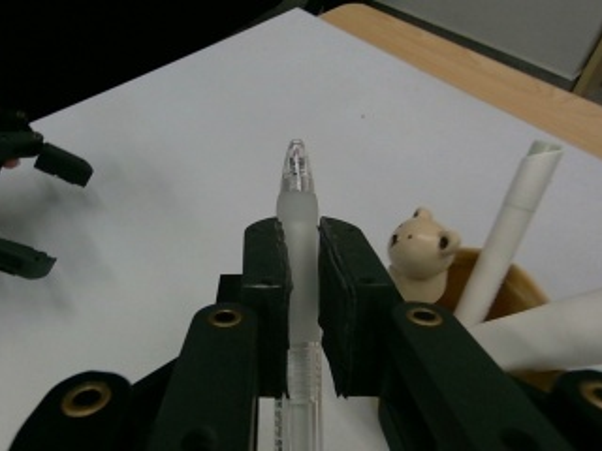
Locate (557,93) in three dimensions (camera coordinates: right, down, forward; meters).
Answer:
(0.252, -0.131, 0.428)

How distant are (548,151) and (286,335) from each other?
14.5 cm

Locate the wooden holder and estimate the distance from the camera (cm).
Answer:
(523, 282), 18.8 cm

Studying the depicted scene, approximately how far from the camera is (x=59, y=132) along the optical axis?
390 millimetres

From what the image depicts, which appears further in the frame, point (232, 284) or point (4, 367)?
point (4, 367)

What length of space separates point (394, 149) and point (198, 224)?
0.175 m

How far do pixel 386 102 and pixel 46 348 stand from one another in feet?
1.138

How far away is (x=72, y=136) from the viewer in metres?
0.386

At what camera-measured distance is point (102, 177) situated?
347mm

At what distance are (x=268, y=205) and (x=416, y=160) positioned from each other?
0.129 metres

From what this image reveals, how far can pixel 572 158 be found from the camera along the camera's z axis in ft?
1.115

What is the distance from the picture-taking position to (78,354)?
0.808ft

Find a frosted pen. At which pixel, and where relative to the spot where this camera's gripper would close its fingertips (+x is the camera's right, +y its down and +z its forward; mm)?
[298, 203], offset (1, -11, -23)

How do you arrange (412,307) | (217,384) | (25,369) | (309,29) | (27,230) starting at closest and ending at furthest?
1. (217,384)
2. (412,307)
3. (25,369)
4. (27,230)
5. (309,29)

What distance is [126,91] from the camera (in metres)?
0.431

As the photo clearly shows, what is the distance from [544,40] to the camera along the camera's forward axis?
131.2 cm

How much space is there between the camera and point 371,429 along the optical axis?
0.720 ft

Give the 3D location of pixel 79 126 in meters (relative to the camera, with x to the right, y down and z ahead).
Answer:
(-0.224, -0.100, 0.394)

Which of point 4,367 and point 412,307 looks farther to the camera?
point 4,367
